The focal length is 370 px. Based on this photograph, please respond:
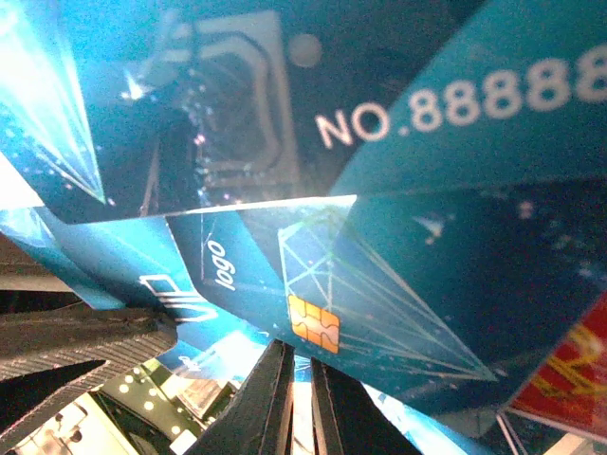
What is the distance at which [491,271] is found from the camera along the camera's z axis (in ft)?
0.12

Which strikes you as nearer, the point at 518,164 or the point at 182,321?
the point at 518,164

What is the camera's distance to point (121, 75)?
0.04 meters

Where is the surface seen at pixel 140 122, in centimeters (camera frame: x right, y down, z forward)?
(-1.8, -1.2, 4.2)

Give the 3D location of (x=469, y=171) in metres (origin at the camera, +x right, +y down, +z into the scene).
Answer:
(0.015, -0.005, 0.032)

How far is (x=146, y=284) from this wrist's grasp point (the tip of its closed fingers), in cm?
4.3

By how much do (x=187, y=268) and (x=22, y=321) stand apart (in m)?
0.04

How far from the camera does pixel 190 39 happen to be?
33 mm

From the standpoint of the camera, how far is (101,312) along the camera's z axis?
7.9 cm

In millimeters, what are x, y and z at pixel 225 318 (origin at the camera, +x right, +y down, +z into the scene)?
(-16, 20, 78)

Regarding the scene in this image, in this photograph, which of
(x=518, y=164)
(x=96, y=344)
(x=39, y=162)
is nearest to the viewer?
(x=518, y=164)

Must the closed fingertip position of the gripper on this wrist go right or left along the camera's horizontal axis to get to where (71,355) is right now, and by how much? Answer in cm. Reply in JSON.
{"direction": "left", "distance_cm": 4.9}

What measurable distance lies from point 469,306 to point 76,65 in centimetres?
5.1

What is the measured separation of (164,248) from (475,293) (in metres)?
0.05

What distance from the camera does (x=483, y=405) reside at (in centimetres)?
5.5

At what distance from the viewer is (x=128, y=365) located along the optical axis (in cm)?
9.1

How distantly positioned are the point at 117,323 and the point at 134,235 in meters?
0.02

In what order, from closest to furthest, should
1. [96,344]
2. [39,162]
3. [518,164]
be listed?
[518,164], [39,162], [96,344]

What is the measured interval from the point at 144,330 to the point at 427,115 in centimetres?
7.3

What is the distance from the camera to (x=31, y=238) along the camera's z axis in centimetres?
7.8

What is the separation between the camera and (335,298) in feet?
0.17

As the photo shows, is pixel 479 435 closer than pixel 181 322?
Yes

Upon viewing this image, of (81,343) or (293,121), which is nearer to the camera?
(293,121)

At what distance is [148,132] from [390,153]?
28 millimetres

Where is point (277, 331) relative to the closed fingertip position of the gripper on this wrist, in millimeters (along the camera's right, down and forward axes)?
(-5, -15, -28)

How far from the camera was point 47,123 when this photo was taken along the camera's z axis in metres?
0.05
